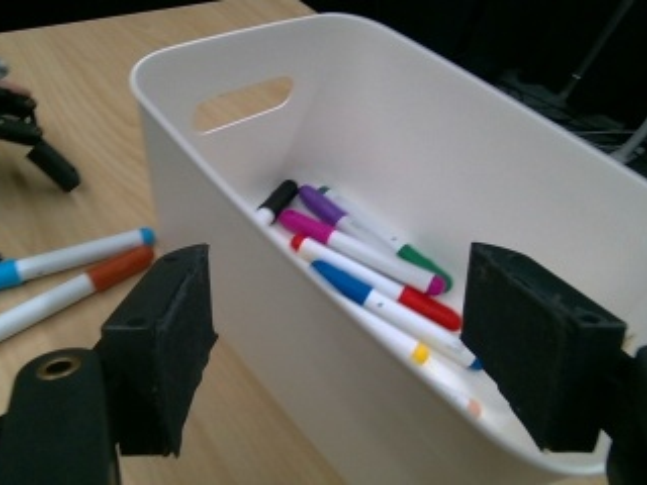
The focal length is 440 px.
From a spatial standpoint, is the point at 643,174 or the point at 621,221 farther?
the point at 643,174

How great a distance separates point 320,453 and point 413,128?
0.22 m

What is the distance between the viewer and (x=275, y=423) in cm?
26.1

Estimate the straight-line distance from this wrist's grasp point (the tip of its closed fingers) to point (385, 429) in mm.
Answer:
95

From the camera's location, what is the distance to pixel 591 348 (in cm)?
6.8

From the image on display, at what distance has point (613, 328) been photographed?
2.64 inches

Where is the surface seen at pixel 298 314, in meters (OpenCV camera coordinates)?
(-0.011, 0.029, 0.178)

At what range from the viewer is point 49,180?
34.5 cm

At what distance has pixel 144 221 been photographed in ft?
1.11

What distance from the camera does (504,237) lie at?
0.995ft

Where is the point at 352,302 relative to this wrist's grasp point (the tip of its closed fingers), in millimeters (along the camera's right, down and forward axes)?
(17, 35, 199)

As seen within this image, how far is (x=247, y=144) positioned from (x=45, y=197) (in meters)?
0.17

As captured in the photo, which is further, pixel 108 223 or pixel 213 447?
pixel 108 223

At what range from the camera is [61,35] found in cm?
48.1

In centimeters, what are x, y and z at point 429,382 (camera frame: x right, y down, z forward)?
(3.2, 4.3, 13.7)

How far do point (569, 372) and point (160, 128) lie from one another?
0.590ft

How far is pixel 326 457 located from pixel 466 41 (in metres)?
1.71

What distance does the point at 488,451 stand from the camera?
5.40 inches

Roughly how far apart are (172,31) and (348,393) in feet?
1.70

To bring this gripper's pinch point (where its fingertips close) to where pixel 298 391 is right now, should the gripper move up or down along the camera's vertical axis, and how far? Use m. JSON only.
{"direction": "down", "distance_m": 0.069}

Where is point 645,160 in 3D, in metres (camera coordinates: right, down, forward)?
(1.346, -0.343, 1.902)

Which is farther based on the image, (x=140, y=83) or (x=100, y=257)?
(x=100, y=257)

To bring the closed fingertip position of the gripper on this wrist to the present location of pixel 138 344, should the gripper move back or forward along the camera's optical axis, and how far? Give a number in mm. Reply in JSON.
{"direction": "back", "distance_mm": 49}

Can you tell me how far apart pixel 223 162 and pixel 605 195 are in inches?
9.30

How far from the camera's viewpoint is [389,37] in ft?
0.96

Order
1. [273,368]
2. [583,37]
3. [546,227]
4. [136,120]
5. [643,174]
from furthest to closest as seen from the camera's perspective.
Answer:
[583,37]
[643,174]
[136,120]
[546,227]
[273,368]

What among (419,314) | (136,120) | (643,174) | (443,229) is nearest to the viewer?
(419,314)
